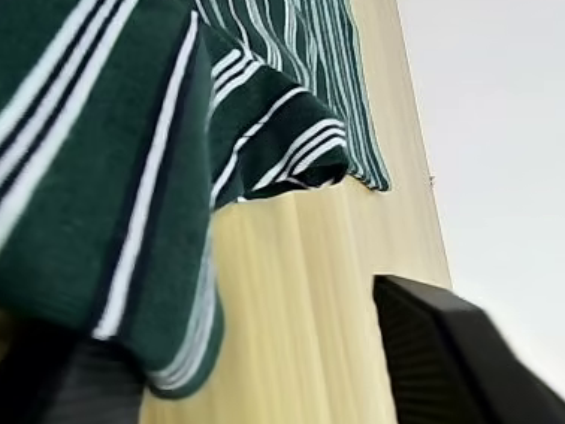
Q: From where the camera stands, is the point at <350, 281> or the point at <27, 66> closer?
A: the point at <27, 66>
Q: For the point at <550, 78> and the point at <287, 242>, which is farther from the camera?
A: the point at <550, 78>
Q: I'd like the distance from the camera to the point at <511, 293>.
A: about 64.7 cm
Q: Looking at this photo, what's the depth of the point at <81, 145>?
A: about 8.0 cm
Q: Depth of the point at <126, 160> from the viewer?
A: about 8.3 cm
